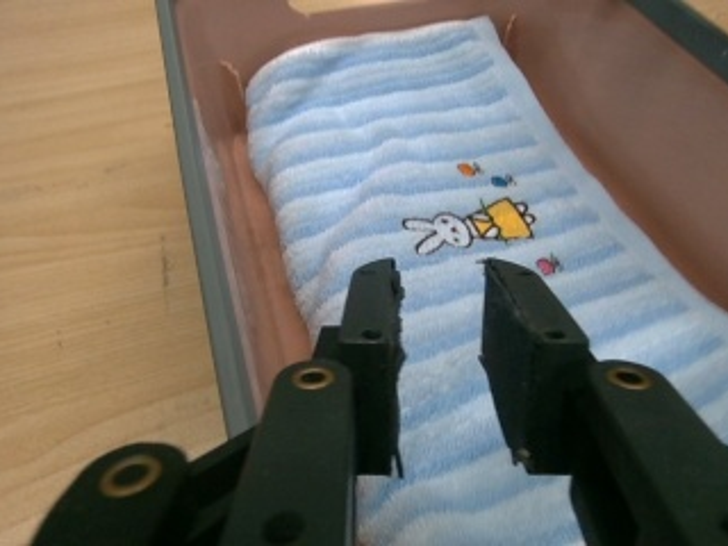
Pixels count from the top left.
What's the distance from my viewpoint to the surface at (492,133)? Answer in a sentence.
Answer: The distance between the lens and the surface at (492,133) is 24.5 centimeters.
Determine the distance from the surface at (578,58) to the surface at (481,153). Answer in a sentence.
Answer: The surface at (578,58) and the surface at (481,153) are 7.2 centimeters apart.
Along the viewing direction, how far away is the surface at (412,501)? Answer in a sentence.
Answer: Seen from the camera, the surface at (412,501) lies at a depth of 14.2 centimeters.
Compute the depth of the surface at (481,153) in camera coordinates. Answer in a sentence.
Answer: The distance between the lens and the surface at (481,153) is 23.6 centimeters.
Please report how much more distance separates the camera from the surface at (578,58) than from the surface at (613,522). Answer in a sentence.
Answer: Subtracting the depth of the surface at (613,522) from that of the surface at (578,58) gives 17.9 centimeters.
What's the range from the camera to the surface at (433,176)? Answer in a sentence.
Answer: The distance from the camera to the surface at (433,176) is 22.3 centimeters.
